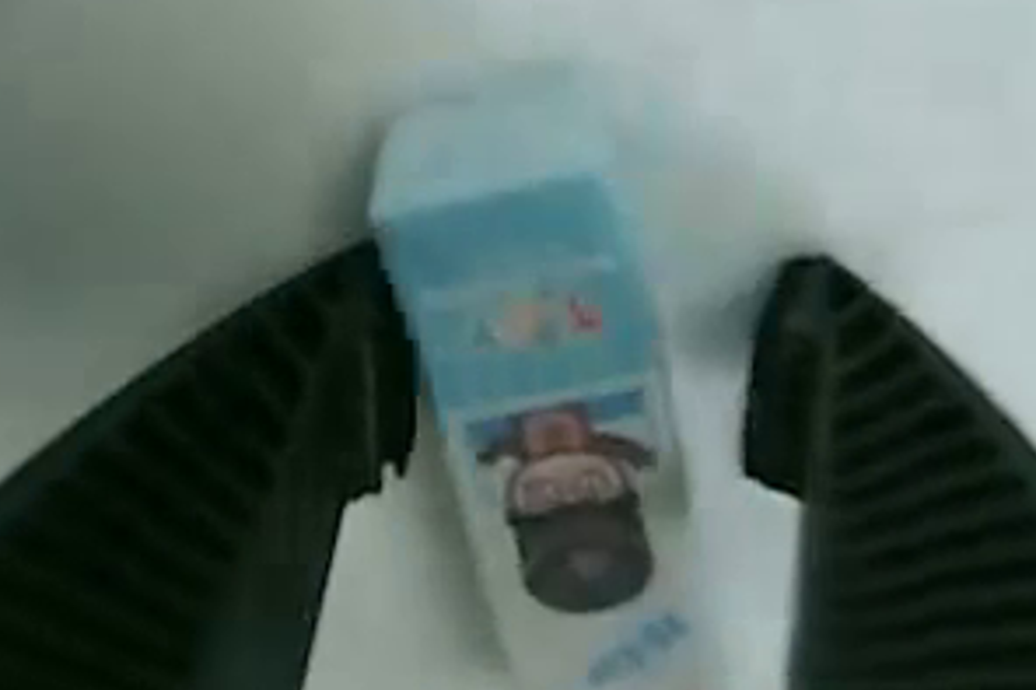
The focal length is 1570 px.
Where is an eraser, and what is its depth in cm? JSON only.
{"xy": [502, 218], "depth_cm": 10.0}
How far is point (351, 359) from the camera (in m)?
0.109
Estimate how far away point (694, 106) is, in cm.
11.3
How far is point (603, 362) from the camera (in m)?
0.104
